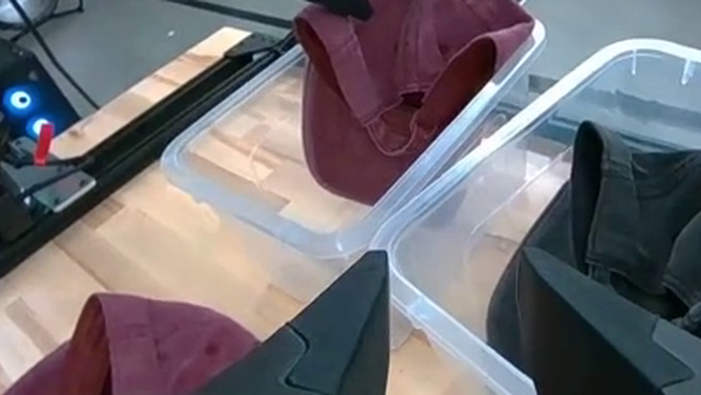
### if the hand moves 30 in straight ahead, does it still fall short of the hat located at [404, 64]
no

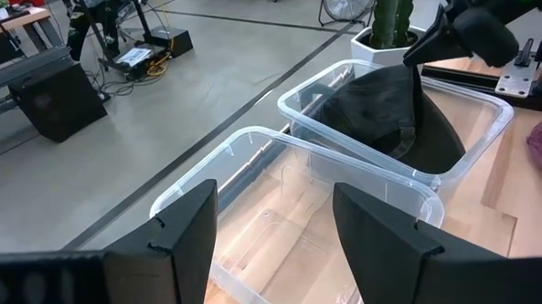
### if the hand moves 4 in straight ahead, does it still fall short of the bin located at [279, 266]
yes

